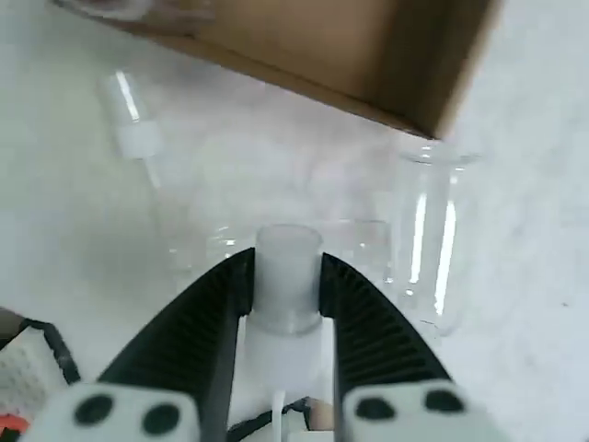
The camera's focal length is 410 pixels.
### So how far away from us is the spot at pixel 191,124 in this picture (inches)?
8.3

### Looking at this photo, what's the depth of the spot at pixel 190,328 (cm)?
9.8

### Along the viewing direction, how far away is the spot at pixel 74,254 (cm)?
23.6

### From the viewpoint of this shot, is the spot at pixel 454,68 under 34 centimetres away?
Yes

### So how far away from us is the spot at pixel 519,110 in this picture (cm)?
20.5

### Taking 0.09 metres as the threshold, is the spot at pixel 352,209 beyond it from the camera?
Yes

